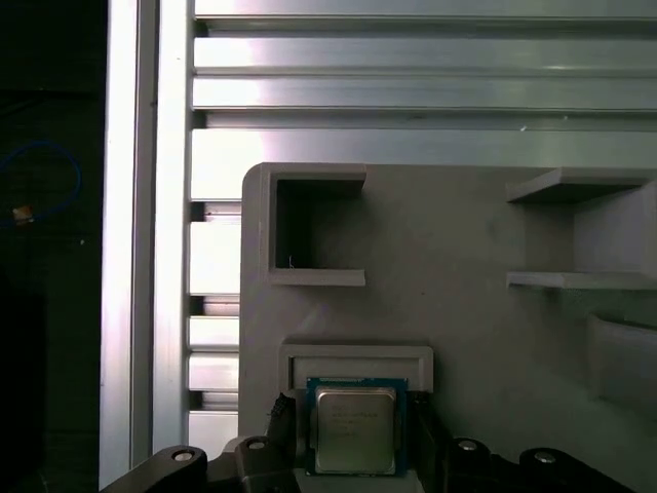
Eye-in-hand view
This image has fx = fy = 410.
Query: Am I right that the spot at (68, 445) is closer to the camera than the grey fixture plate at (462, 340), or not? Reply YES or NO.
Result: NO
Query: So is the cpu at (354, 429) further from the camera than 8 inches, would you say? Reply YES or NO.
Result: NO
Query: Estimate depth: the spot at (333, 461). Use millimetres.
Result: 149 millimetres
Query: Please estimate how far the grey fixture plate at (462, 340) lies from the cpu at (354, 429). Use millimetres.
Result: 55 millimetres
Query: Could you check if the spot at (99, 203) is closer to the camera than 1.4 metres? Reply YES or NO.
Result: YES
